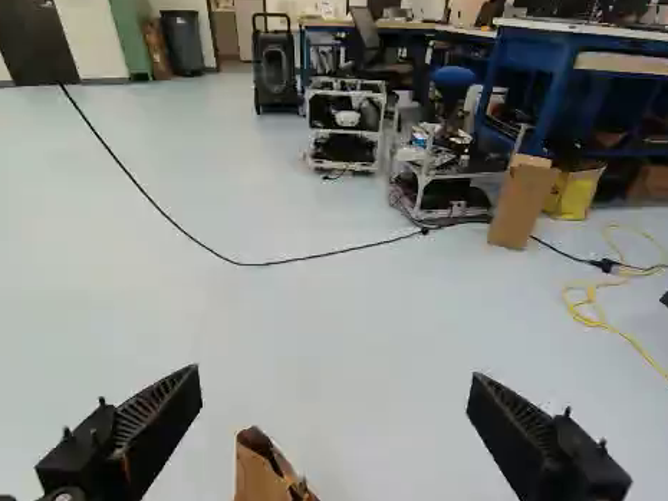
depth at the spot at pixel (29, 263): 1.68 m
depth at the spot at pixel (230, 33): 6.46 m
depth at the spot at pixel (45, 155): 2.96 m
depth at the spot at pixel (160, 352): 1.23 m
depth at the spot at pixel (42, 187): 2.44 m
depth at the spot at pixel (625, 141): 2.10 m
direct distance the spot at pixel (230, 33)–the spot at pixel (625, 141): 6.36 m
